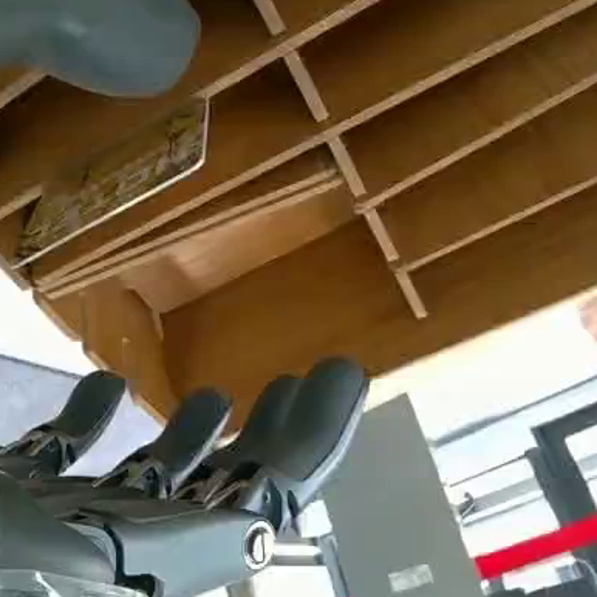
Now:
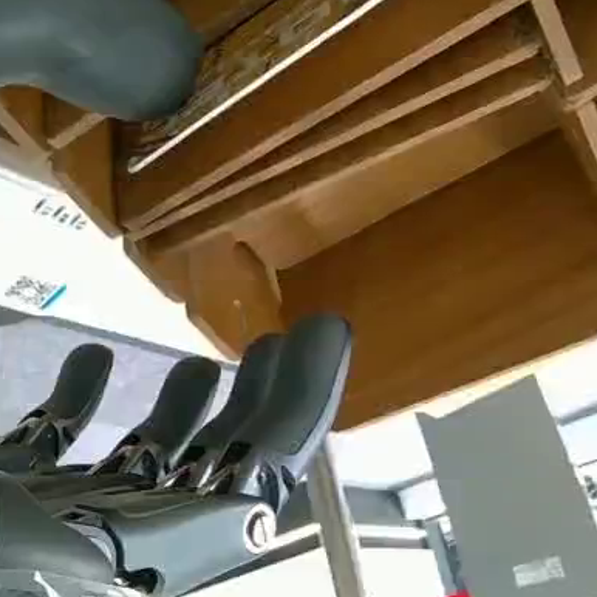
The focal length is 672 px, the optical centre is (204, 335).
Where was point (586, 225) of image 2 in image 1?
[387, 288]
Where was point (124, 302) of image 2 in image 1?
[30, 333]
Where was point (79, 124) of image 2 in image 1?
[2, 206]
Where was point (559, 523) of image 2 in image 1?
[427, 534]
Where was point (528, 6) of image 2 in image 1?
[325, 146]
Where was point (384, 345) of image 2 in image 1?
[242, 376]
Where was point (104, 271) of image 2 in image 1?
[13, 306]
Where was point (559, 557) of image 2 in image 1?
[427, 565]
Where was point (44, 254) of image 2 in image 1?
out of view
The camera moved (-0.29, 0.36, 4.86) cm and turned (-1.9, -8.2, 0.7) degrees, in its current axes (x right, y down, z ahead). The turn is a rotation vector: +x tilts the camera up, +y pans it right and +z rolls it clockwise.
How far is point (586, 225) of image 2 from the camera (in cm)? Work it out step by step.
Match in image 1: (387, 288)
Lens distortion: small
Without the rotation = (387, 288) rotated by (1.9, 8.2, -0.7) degrees = (495, 260)
Disparity in x = 495 - 586 = -91 px
Pixels from centre = 495 - 204 = 291 px
Depth = (focal length * move right - pixels from centre * move ahead) / disparity = (672 * (-0.29) - 291 * 4.86) / (-91) = (-194.88 - 1414.26) / (-91) = -1609.14 / (-91) = 17.7 cm
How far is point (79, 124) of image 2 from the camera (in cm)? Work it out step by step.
Match in image 1: (2, 206)
Lens distortion: small
Without the rotation = (2, 206) rotated by (1.9, 8.2, -0.7) degrees = (101, 189)
Disparity in y = 189 - 124 = 65 px
Pixels from centre = 189 - 335 = -146 px
Depth = (focal length * move down - pixels from centre * move ahead) / disparity = (672 * 0.36 - (-146) * 4.86) / 65 = (241.92 - (-709.56)) / 65 = 951.48 / 65 = 14.6 cm
